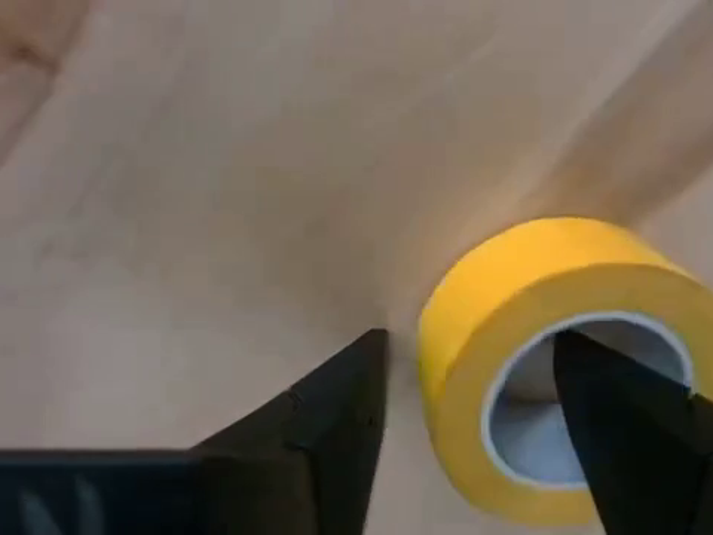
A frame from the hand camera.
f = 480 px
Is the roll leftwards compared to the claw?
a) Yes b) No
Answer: b
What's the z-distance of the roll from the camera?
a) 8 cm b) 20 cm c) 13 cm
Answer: a
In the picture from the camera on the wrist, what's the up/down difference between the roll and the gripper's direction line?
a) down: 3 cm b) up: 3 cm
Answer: b
